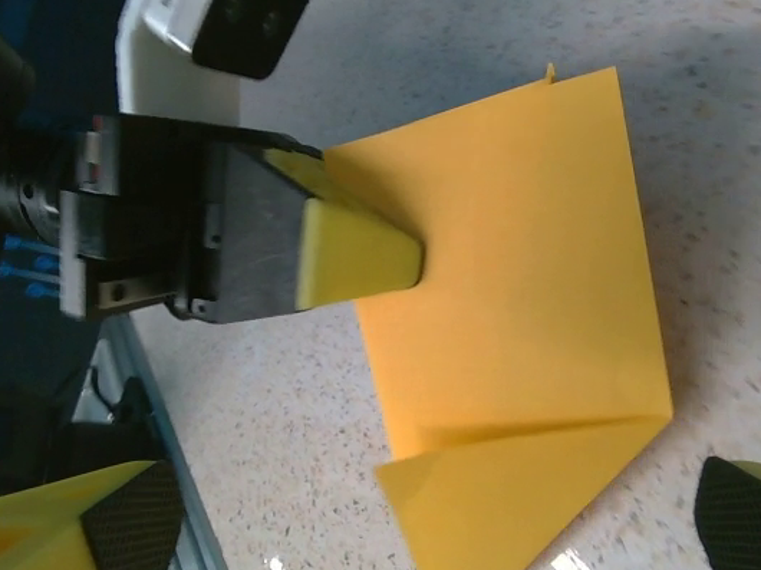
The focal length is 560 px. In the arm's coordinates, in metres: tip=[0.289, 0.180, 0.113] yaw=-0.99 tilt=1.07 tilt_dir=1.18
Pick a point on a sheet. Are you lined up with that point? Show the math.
Sheet: at (529, 262)
Where the gripper would land if lowered vertically: (702, 486)
Offset right in the image ≈ -0.020 m
Offset up in the image ≈ 0.063 m
Image right, in the arm's axes = (cos(yaw), sin(yaw)) = (cos(-0.99), sin(-0.99)) = (0.549, -0.836)
Image up, in the arm's axes = (-sin(yaw), cos(yaw)) = (0.836, 0.549)
Move = offset right × image right + offset up × image up = -0.020 × (0.549, -0.836) + 0.063 × (0.836, 0.549) = (0.042, 0.051) m
Goal = tip + move = (0.289, 0.180) + (0.042, 0.051) = (0.331, 0.231) m
Distance to move = √(0.042² + 0.051²) = 0.066 m
Lined up (within 0.02 m)? 0.066 ≥ 0.02, so no
